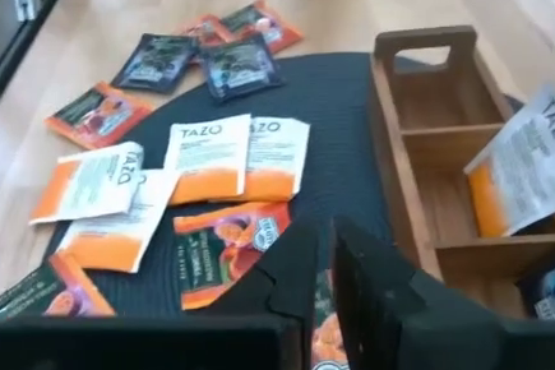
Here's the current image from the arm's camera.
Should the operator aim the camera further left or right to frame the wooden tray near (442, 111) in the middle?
right

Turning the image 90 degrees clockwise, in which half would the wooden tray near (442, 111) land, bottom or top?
bottom

